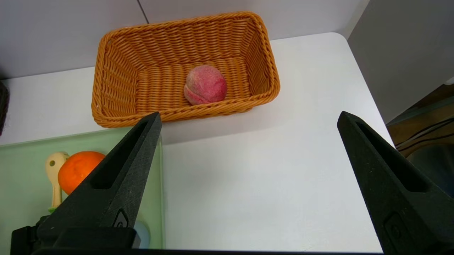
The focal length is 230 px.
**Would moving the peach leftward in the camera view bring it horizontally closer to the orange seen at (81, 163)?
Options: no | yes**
yes

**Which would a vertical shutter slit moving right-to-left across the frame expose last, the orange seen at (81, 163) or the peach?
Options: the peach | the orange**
the orange

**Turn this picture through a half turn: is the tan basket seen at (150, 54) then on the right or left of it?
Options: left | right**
right

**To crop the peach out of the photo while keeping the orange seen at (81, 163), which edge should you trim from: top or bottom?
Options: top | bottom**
top

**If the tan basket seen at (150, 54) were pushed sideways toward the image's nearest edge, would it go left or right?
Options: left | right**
left

